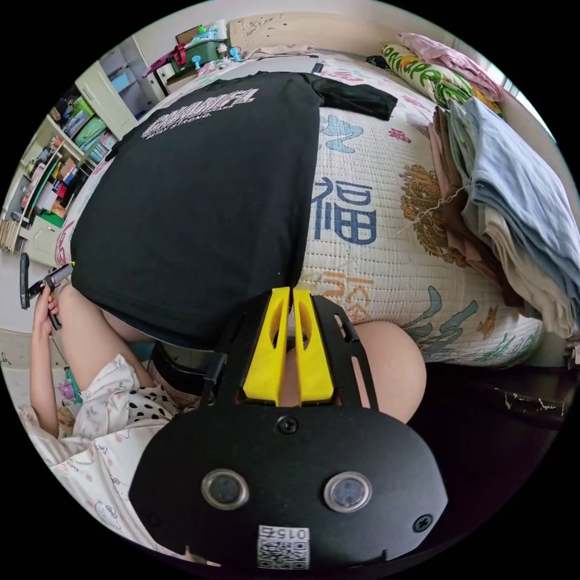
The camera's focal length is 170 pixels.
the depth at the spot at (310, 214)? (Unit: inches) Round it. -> Around 8 inches.
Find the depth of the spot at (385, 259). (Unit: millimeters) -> The depth is 193 millimeters.
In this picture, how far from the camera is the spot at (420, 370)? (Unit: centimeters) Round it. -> Roughly 15 centimeters.
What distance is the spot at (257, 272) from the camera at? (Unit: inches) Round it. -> Depth: 7 inches.
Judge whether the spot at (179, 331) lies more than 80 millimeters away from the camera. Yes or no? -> Yes.
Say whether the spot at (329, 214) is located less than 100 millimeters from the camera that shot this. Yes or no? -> No.
